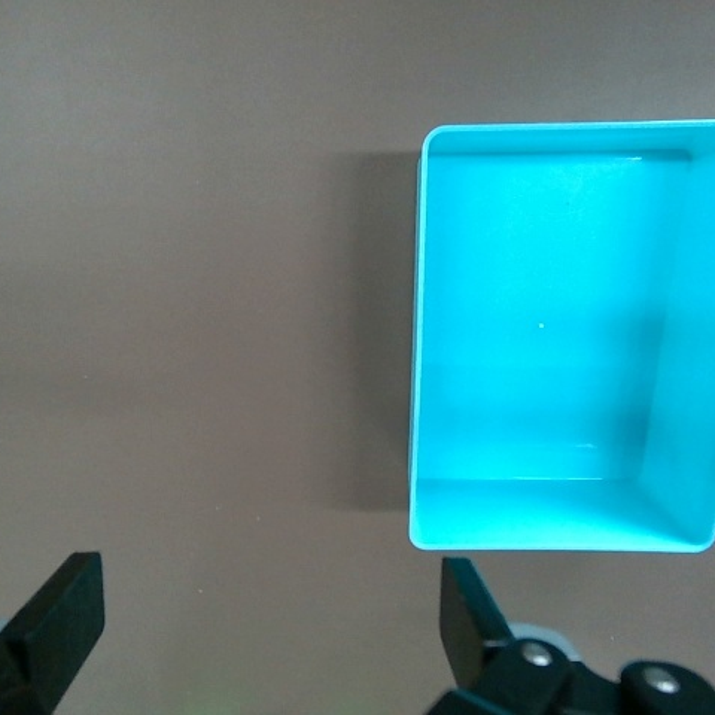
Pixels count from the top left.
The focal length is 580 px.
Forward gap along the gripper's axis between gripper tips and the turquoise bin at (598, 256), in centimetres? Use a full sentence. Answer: The turquoise bin at (598, 256) lies ahead of the gripper tips, along the gripper axis, by 33.6 cm.
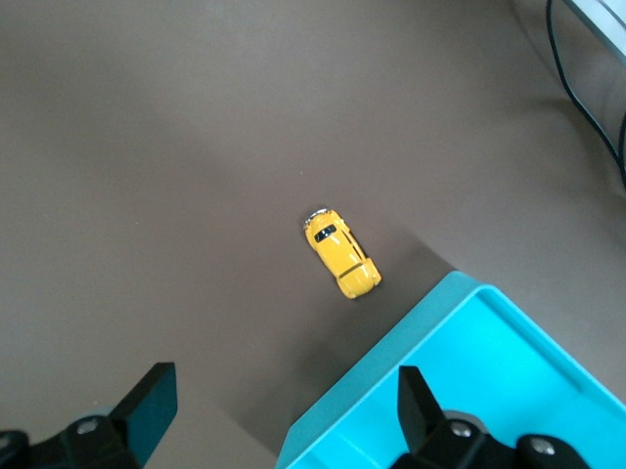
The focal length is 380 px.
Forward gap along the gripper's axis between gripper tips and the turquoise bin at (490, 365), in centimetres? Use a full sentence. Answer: The turquoise bin at (490, 365) lies ahead of the gripper tips, along the gripper axis, by 27.4 cm.
